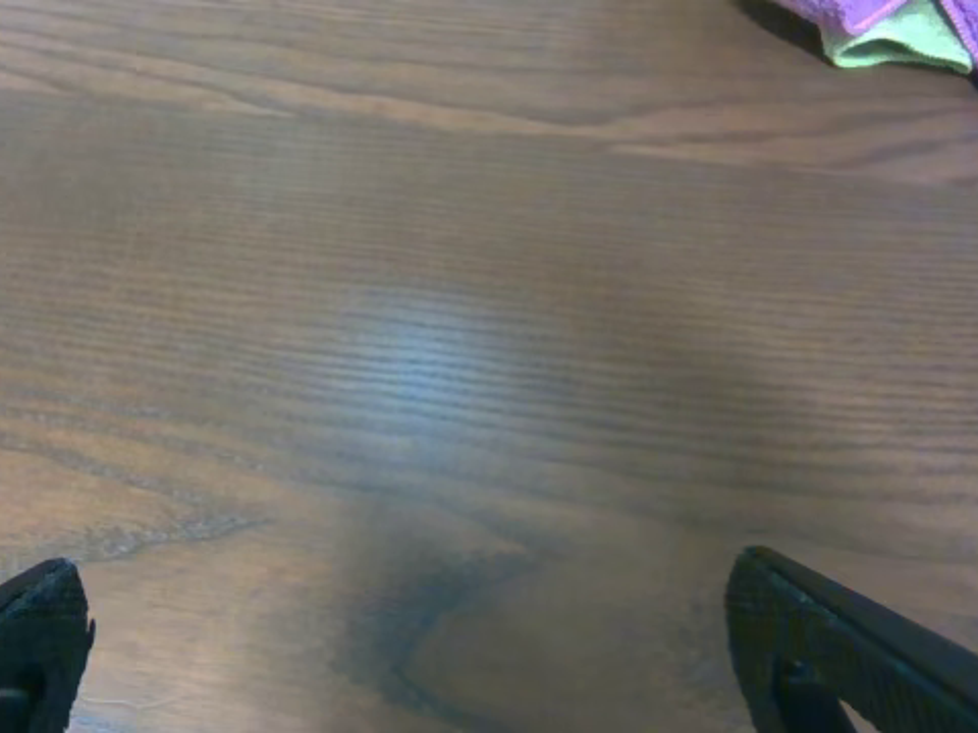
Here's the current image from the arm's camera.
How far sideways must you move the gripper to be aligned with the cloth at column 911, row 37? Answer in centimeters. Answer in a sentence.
For the fingers to line up with the cloth at column 911, row 37, the hand should shift 23.6 cm right.

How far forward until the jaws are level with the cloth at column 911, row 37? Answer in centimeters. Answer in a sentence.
The fingertips would come level with the cloth at column 911, row 37 after a forward move of 26.5 cm.

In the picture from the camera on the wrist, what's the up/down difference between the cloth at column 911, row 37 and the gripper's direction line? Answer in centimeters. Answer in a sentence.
In the end effector frame, the vertical misalignment between the approach axis and the cloth at column 911, row 37 is 8.3 cm up.

